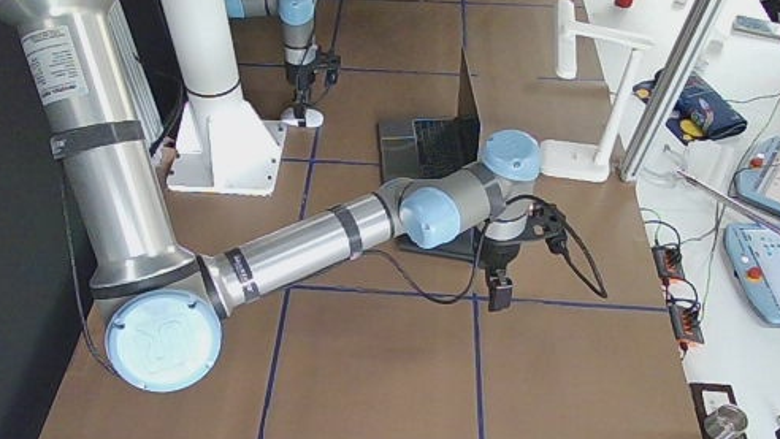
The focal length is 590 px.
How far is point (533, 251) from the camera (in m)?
1.31
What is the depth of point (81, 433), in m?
1.06
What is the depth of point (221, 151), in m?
1.38
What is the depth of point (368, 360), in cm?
115.2
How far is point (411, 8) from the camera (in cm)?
190.1
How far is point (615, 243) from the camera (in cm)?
132.3
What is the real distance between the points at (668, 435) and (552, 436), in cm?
21.1
